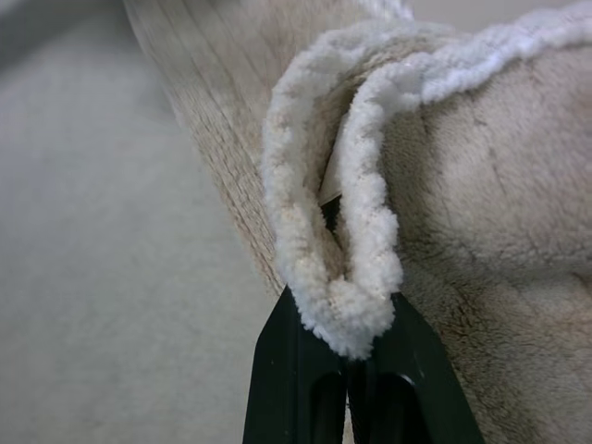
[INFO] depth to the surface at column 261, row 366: 2.4 inches.
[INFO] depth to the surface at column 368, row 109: 2.9 inches.
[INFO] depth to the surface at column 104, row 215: 7.5 inches.
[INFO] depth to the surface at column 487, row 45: 3.1 inches.
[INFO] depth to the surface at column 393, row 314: 2.5 inches.
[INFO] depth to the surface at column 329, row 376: 2.3 inches.
